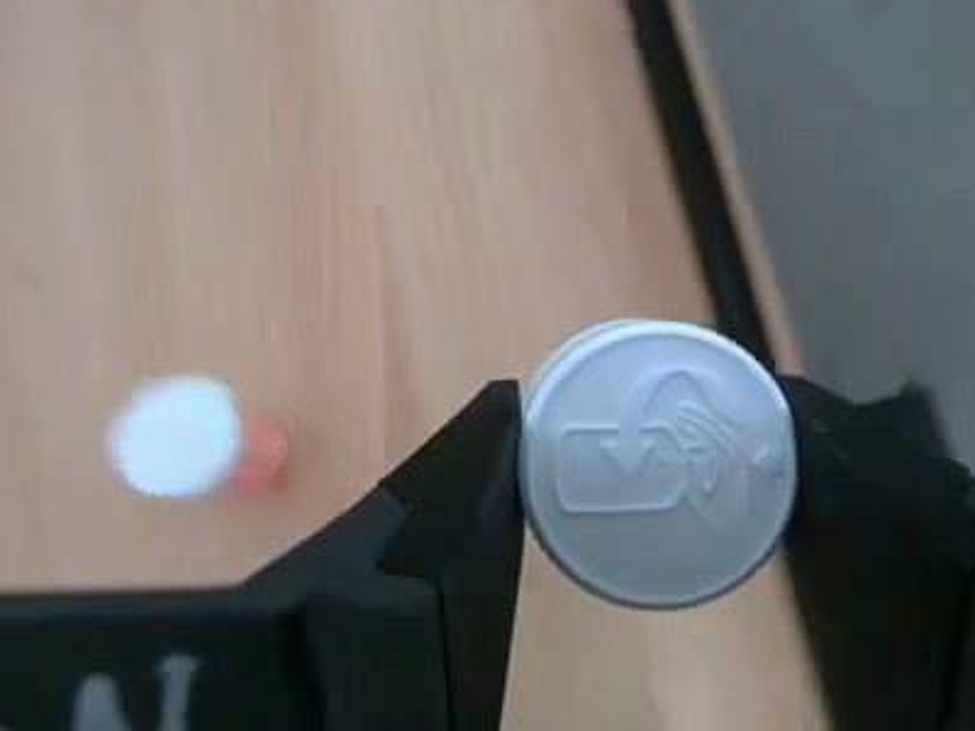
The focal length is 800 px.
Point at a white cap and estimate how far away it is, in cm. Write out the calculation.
Location: (659, 439)
Edges: (658, 322), (658, 605)
Span in pixels = 605 - 322 = 283 px
Real span ≈ 3.2 cm
Distance from the camera = focal length · real span / span in pixels = 800 · 3.2 / 283 = 9.0 cm
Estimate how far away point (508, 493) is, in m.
0.084
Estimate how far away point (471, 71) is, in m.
0.282
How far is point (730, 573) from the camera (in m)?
0.087
